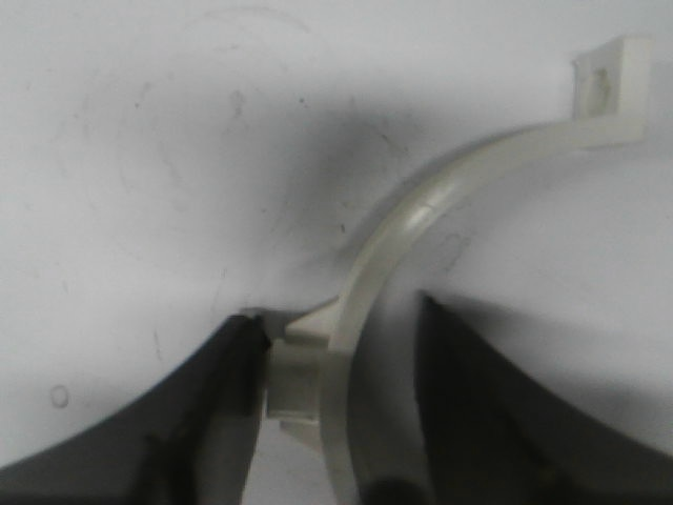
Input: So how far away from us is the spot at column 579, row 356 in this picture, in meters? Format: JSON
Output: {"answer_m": 0.119}
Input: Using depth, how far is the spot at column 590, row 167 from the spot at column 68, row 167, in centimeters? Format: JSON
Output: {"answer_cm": 11.8}
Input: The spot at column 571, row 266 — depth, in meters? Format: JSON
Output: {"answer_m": 0.118}
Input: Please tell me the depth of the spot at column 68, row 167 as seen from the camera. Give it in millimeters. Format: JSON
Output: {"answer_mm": 119}
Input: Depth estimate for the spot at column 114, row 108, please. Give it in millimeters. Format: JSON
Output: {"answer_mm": 118}
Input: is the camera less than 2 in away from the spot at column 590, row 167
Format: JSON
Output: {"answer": false}
